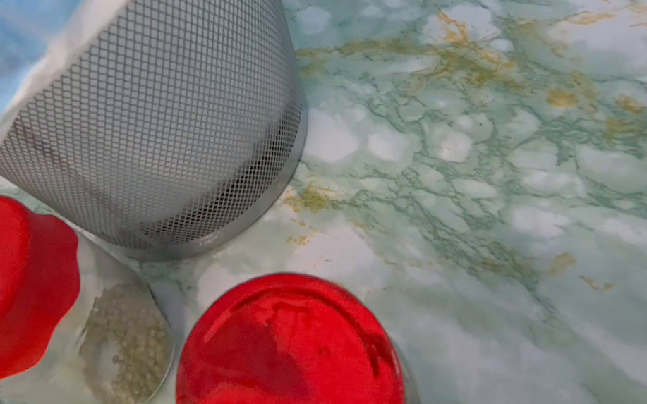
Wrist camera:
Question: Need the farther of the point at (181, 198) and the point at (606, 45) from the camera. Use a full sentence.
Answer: Comparing the point at (181, 198) with the point at (606, 45), the object at greater depth is the point at (606, 45).

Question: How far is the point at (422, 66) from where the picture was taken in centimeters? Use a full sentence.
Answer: The depth of the point at (422, 66) is 34.9cm.

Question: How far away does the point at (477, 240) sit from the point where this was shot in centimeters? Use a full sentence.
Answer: Seen from the camera, the point at (477, 240) lies at a depth of 28.4cm.

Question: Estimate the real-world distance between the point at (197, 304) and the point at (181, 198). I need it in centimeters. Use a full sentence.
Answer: Taking depth into account, the point at (197, 304) and the point at (181, 198) are 6.8cm apart.

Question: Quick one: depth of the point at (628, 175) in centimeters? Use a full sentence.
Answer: The point at (628, 175) lies at roughly 28.8cm from the camera.

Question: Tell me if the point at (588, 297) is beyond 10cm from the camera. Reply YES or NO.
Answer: YES

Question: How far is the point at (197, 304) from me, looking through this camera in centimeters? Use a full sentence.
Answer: The point at (197, 304) is at a depth of 28.9cm.

